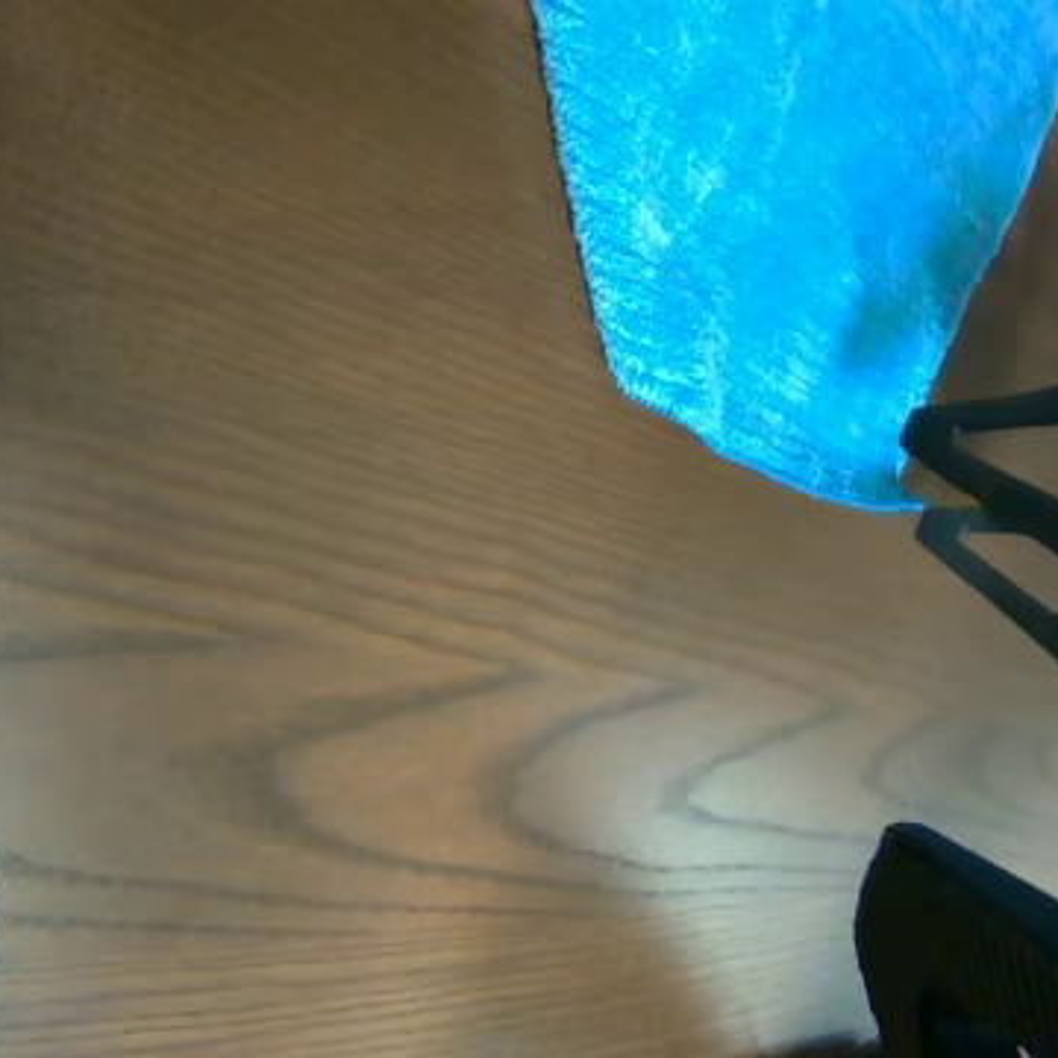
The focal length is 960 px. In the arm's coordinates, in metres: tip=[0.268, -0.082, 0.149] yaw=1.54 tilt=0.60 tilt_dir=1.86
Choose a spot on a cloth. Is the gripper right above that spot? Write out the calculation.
Cloth: pixel (800, 136)
Spot straight below the gripper: (38, 510)
Error right in the picture ≈ 0.257 m
Error up in the picture ≈ 0.100 m
Picture right, in the arm's axes = (cos(yaw), sin(yaw)) = (cos(1.54), sin(1.54)) = (0.031, 1.000)
Picture up, in the arm's axes = (-sin(yaw), cos(yaw)) = (-1.000, 0.031)
Move = error right * picture right + error up * picture up = 0.257 * (0.031, 1.000) + 0.100 * (-1.000, 0.031) = (-0.092, 0.260) m
New position = tip + move = (0.268, -0.082) + (-0.092, 0.260) = (0.176, 0.178) m
Length of the move = sqrt((-0.092)^2 + 0.260^2) = 0.276 m
Lined up (within 0.02 m)? 0.276 >= 0.02, so no
